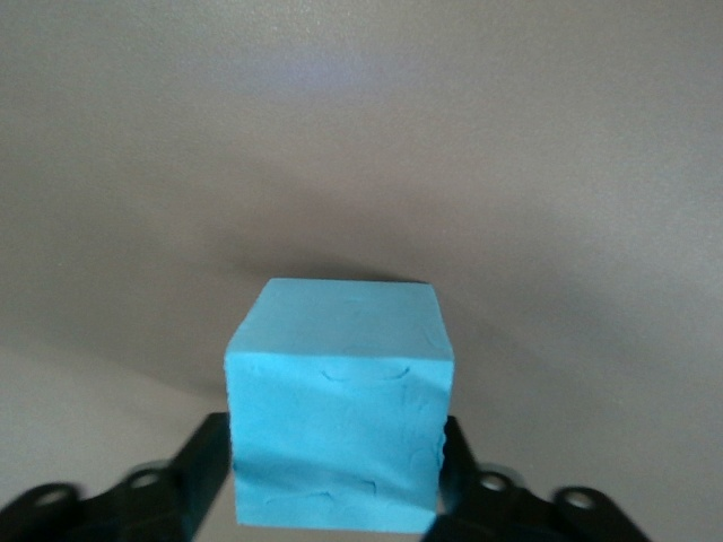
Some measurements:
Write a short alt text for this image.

Blue block between black gripper fingers

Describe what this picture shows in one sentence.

A light blue block with a slightly marked surface sits between two black gripper fingers above a plain greyish surface.

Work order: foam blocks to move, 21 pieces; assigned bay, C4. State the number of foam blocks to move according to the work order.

21 pieces

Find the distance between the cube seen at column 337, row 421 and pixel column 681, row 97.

5.8 inches

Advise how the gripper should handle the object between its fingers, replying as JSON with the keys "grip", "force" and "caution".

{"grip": "hold it by two opposite side faces", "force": "gentle to moderate", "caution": "avoid squeezing hard, as the surface already shows small dents or nicks"}

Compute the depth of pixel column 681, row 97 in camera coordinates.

5.5 inches

